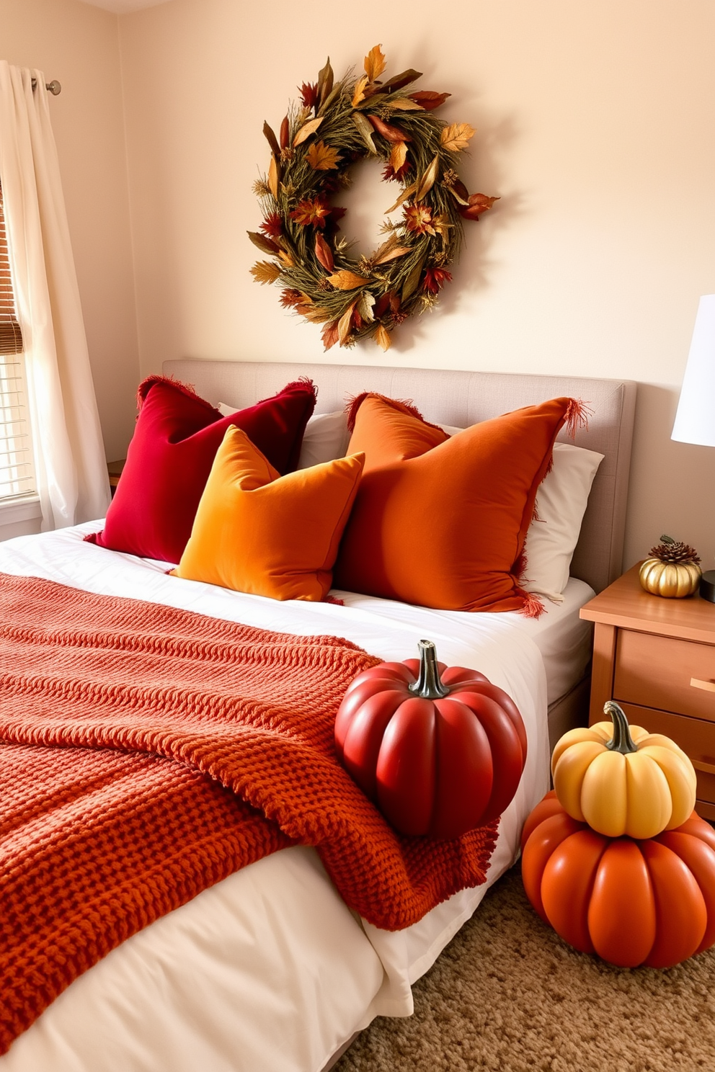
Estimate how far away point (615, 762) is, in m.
1.565
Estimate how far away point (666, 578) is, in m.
2.102
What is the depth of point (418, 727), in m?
1.326
